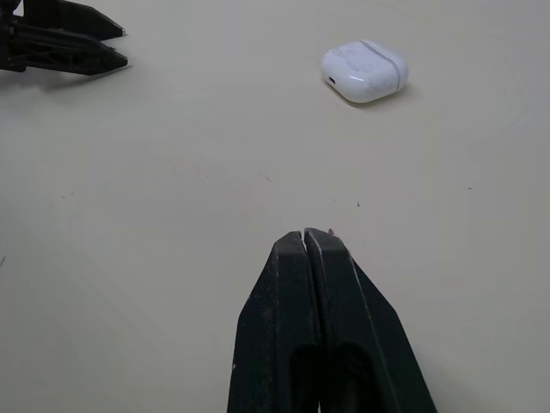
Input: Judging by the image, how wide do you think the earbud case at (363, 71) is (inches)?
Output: About 2.0 in, judging by the image.
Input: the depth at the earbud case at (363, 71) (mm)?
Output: It's roughly 211 mm from the lens.
